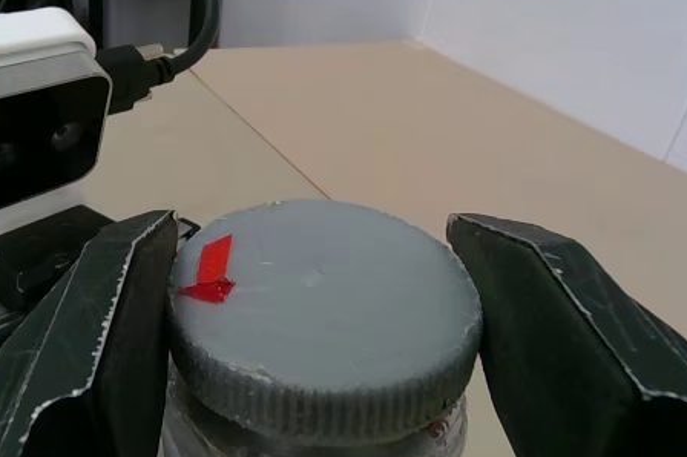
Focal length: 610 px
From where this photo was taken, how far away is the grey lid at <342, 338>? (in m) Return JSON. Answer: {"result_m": 0.078}
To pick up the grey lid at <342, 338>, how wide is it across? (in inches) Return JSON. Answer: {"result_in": 1.6}
